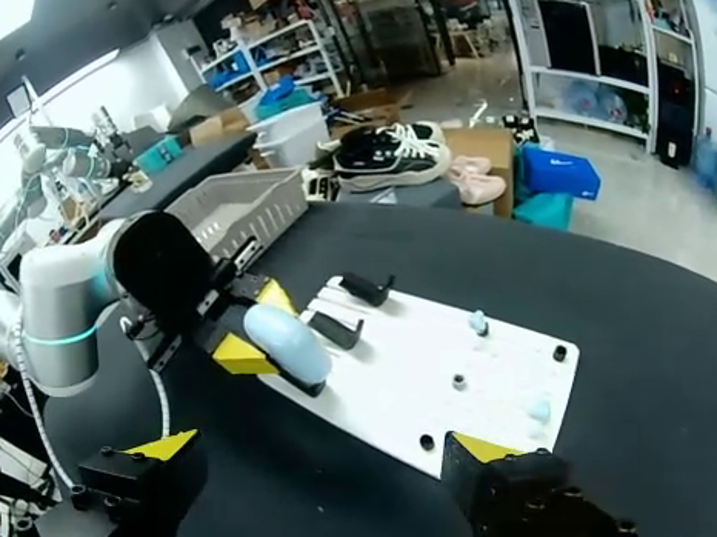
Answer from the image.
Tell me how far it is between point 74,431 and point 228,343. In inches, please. 19.0 in
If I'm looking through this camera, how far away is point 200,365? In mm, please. 374 mm
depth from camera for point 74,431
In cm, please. 34.0 cm
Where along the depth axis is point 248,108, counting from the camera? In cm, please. 252.4 cm
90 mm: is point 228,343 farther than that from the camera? yes
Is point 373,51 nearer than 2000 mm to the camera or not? no
